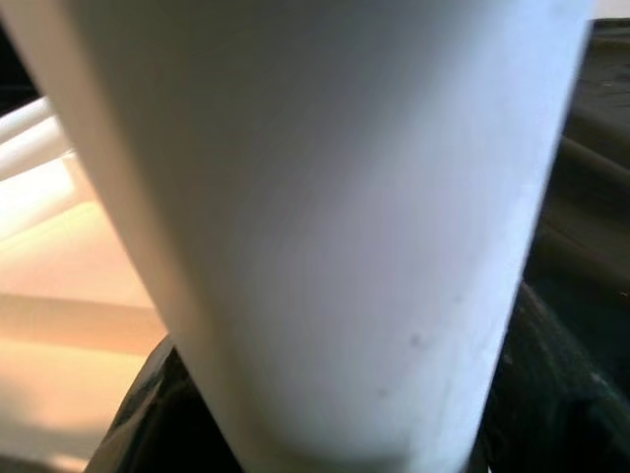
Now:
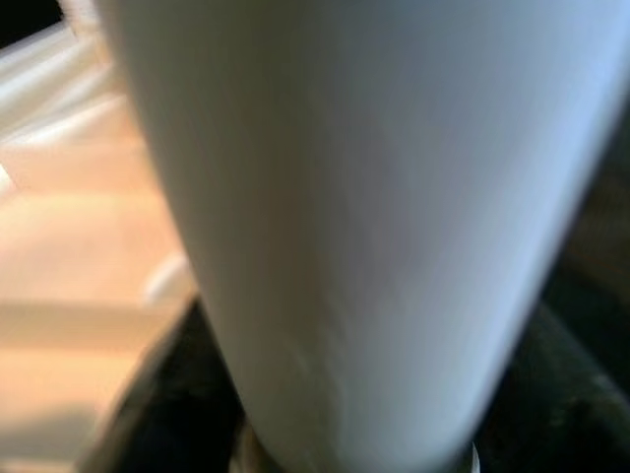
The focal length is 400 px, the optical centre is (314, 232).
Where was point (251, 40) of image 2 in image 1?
out of view
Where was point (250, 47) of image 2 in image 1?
out of view
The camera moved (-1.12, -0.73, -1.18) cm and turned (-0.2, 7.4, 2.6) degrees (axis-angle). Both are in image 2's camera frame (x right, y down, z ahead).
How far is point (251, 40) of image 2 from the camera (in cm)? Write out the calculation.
Match in image 1: out of view, so can't triangulate
Depth by eye ≈ 4.2 cm
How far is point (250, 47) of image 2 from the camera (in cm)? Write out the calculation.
Match in image 1: out of view, so can't triangulate
Depth by eye ≈ 4.2 cm
